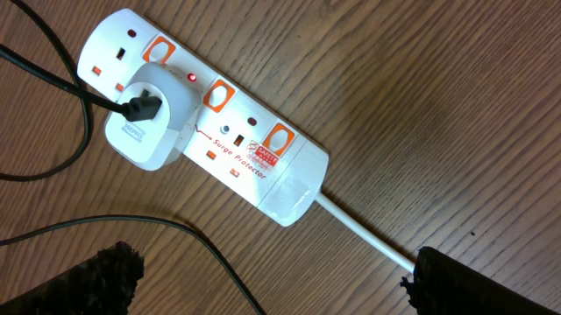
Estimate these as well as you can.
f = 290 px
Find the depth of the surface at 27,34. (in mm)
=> Somewhere near 242 mm.
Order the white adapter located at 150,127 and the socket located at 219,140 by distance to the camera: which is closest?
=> The white adapter is closer.
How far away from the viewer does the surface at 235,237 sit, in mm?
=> It's 255 mm away.
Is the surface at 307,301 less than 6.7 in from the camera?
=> no
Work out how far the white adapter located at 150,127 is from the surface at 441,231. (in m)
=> 0.233 m or so.
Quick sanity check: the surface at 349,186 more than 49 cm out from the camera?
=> no
